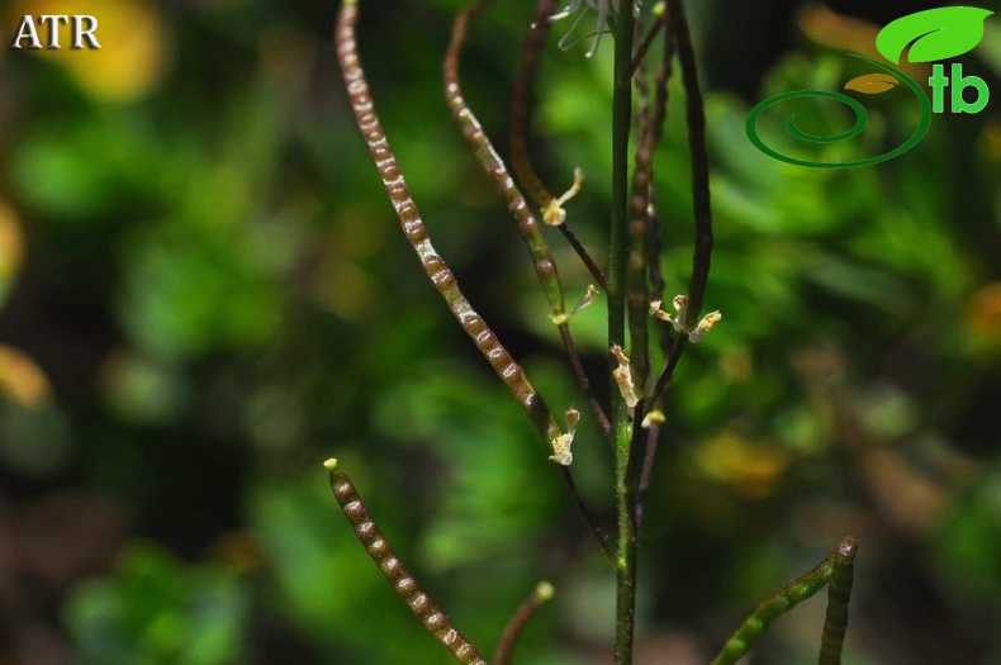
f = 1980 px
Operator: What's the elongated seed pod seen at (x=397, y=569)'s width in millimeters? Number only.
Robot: 2
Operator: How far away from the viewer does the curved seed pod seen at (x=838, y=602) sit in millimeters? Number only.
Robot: 165
